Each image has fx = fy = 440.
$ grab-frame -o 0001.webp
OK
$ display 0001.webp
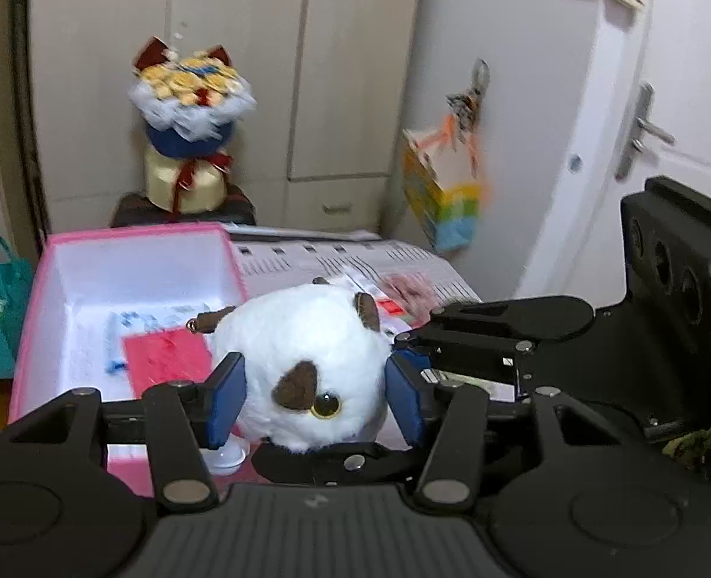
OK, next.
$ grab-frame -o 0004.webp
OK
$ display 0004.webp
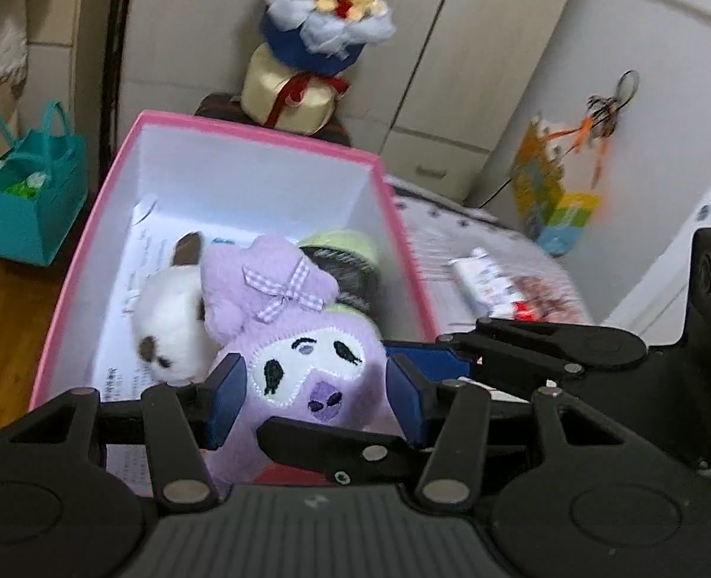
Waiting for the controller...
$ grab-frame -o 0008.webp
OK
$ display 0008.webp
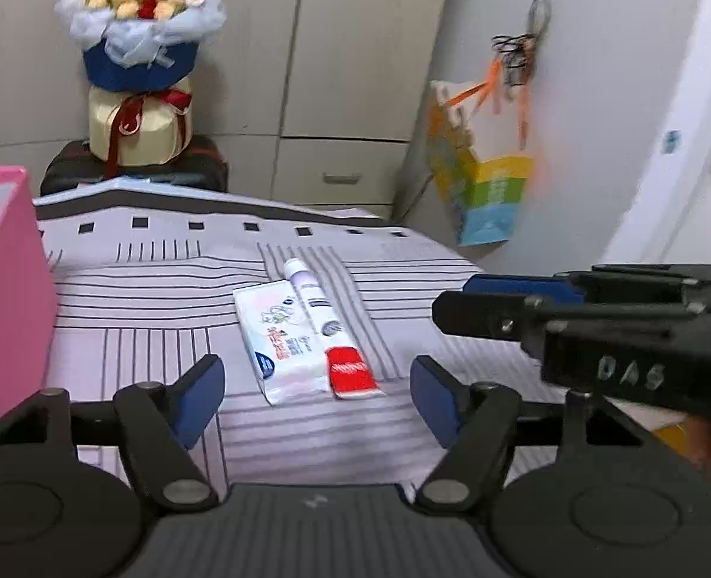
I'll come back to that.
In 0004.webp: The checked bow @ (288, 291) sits 18 cm from the camera.
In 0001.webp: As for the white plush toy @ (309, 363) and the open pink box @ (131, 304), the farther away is the open pink box.
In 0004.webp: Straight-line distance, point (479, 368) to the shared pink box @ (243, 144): 26 cm.
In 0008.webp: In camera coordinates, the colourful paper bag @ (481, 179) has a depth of 67 cm.
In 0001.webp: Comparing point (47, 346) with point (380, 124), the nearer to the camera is point (47, 346).
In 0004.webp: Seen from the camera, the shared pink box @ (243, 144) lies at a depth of 34 cm.
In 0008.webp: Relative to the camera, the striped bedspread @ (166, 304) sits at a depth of 31 cm.
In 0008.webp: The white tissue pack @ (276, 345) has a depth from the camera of 27 cm.
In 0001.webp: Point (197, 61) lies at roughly 81 cm from the camera.
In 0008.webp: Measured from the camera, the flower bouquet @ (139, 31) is 49 cm away.
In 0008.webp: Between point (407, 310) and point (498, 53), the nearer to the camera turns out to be point (407, 310).
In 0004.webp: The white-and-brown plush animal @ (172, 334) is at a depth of 24 cm.
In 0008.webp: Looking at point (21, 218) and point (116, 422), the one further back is point (21, 218).
